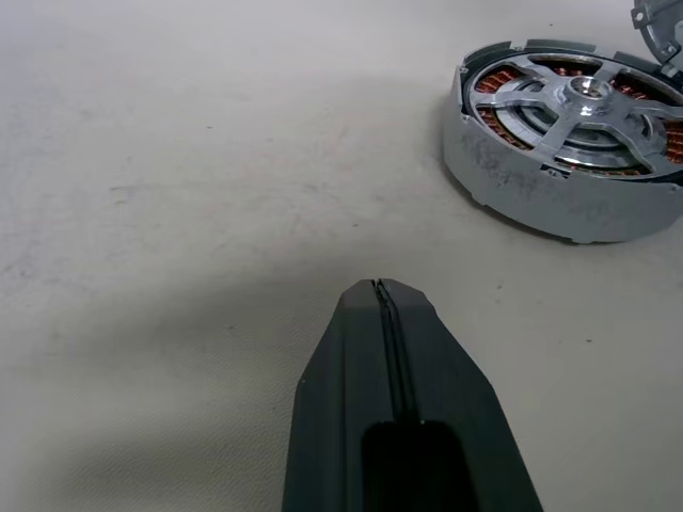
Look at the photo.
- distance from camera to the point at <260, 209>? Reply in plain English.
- Looking through the camera, the point at <260, 209> is about 143 mm away.
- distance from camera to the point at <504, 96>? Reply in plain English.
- Looking through the camera, the point at <504, 96> is about 149 mm away.
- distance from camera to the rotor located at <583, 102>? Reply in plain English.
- Looking through the camera, the rotor located at <583, 102> is about 146 mm away.
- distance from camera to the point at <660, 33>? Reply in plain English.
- Looking through the camera, the point at <660, 33> is about 146 mm away.
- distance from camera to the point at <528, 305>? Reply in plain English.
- Looking through the camera, the point at <528, 305> is about 121 mm away.
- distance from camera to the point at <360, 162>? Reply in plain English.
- Looking through the camera, the point at <360, 162> is about 161 mm away.
